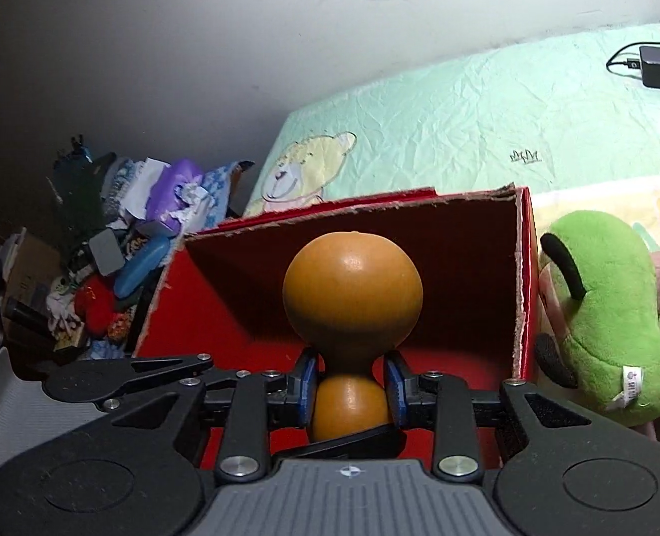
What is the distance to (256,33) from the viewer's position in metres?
0.52

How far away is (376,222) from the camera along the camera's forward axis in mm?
230

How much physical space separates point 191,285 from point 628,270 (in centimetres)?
35.6

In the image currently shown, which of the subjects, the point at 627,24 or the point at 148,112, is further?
the point at 148,112

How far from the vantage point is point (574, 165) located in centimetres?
29.5

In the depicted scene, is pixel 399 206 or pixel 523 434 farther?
pixel 399 206

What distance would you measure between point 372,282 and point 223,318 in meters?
0.31

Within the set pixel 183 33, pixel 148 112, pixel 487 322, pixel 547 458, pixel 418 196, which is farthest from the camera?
pixel 148 112

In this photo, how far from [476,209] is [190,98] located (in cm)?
67.4

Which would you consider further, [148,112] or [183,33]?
[148,112]

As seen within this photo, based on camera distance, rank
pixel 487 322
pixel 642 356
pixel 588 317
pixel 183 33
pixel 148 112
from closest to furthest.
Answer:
pixel 642 356 < pixel 588 317 < pixel 487 322 < pixel 183 33 < pixel 148 112

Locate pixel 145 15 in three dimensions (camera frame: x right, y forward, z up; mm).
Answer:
(-339, 493, 447)

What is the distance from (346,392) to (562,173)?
0.31 metres

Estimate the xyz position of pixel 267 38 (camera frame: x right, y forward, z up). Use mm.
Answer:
(-108, 526, 376)

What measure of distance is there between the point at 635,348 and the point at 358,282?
136 millimetres

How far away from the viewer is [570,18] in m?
0.36

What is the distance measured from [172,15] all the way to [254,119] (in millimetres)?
275

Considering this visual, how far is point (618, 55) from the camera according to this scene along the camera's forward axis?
31.5 centimetres

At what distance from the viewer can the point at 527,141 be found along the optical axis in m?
0.34

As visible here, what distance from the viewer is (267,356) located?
0.38 meters

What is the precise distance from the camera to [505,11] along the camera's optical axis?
0.39 metres

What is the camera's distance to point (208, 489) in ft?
0.17

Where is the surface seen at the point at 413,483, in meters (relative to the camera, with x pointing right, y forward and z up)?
(0.013, 0.052, -0.035)
